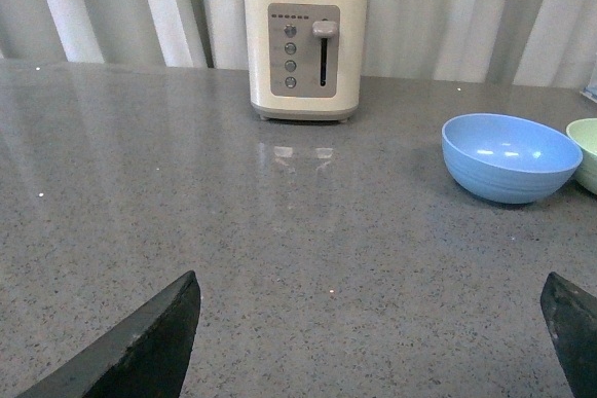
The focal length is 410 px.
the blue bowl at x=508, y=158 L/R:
right
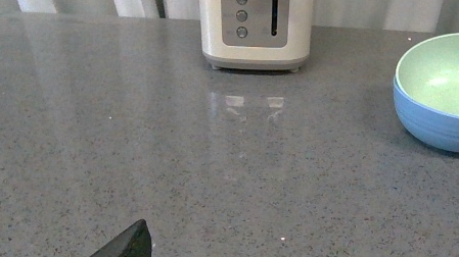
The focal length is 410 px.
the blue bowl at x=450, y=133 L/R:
right
